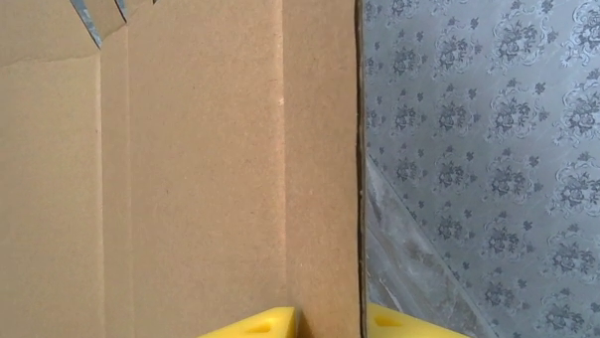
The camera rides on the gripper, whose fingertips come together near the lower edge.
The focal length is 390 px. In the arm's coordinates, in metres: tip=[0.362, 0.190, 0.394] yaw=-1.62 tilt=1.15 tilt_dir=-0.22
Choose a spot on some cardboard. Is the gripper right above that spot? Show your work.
Cardboard: at (182, 175)
Going straight down, the gripper lands at: (323, 322)
Error right in the picture ~ -0.044 m
Error up in the picture ~ 0.076 m
Picture right, in the arm's axes = (cos(yaw), sin(yaw)) = (cos(-1.62), sin(-1.62)) = (-0.049, -0.999)
Picture up, in the arm's axes = (-sin(yaw), cos(yaw)) = (0.999, -0.049)
Move = error right * picture right + error up * picture up = -0.044 * (-0.049, -0.999) + 0.076 * (0.999, -0.049) = (0.078, 0.040) m
Goal = tip + move = (0.362, 0.190) + (0.078, 0.040) = (0.440, 0.230) m
Length of the move = sqrt(0.078**2 + 0.040**2) = 0.088 m
Lined up (within 0.02 m)? 0.088 >= 0.02, so no
